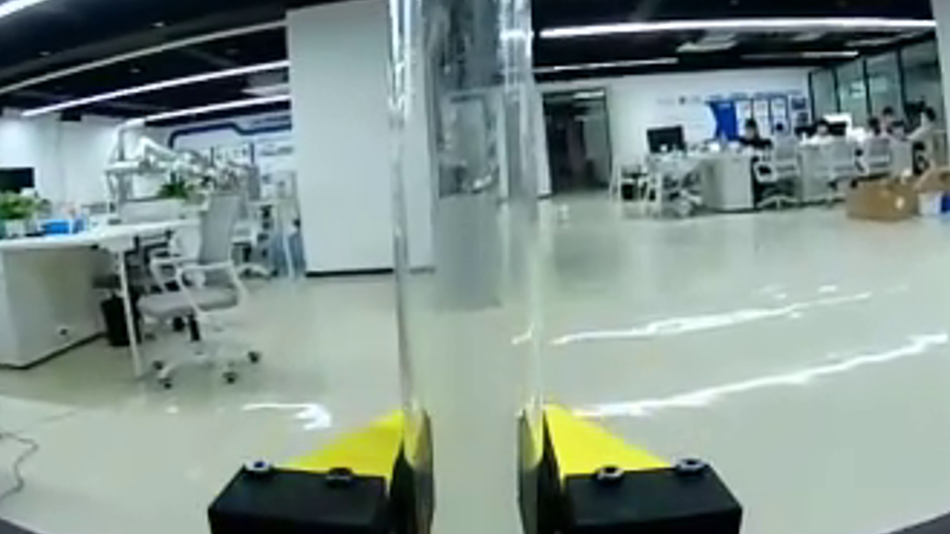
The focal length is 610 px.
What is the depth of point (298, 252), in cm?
507.2
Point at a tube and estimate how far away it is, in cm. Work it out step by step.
Position in the image: (463, 119)
Edges: (397, 285), (535, 283)
Apparent span = sqrt((535 - 397)^2 + (285 - 283)^2) = 138 px
True span: about 2.3 cm
Depth = focal length * true span / apparent span = 610 * 2.3 / 138 = 10.2 cm
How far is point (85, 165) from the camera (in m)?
5.261
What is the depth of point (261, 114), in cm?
524.3
